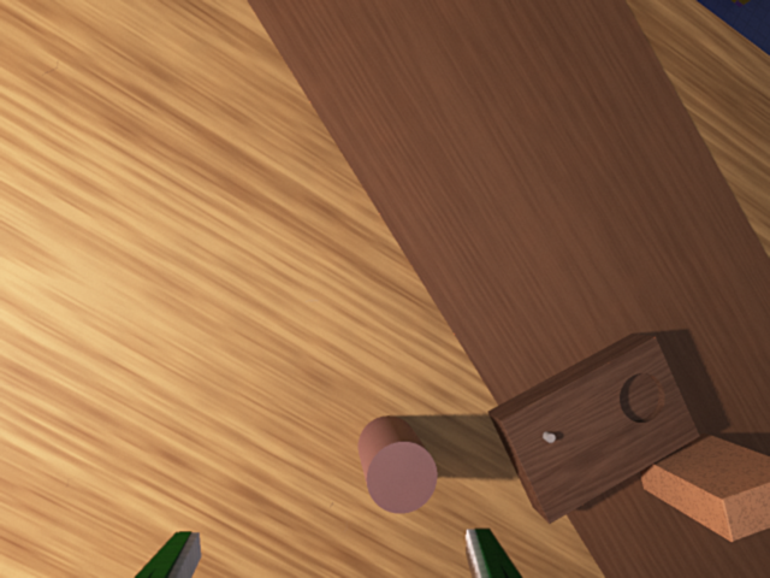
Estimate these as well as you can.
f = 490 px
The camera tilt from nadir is 8°.
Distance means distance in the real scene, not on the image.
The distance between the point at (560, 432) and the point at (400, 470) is 5.1 inches.
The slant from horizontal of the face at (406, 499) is 0°.
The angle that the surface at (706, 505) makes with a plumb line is 0°.
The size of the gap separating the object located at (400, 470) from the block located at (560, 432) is 2.3 inches.
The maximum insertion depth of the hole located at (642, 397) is 0.3 inches.
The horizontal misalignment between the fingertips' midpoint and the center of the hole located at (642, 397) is 9.3 inches.
